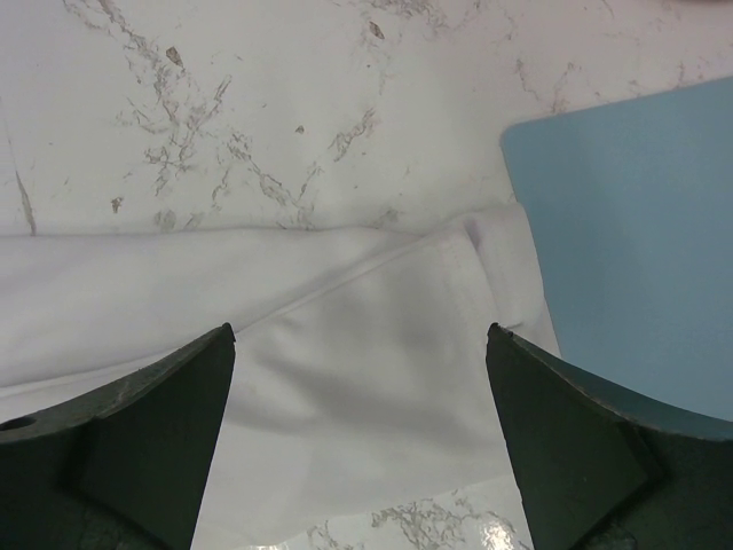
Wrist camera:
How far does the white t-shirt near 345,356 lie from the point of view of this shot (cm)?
Depth: 25.0 cm.
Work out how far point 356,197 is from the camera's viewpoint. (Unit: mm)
It's about 263 mm away.
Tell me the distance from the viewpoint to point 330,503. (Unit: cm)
Maybe 23.9 cm.
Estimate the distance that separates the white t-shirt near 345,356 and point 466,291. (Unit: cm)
Straight line: 7.8 cm.
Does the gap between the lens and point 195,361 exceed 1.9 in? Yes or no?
yes
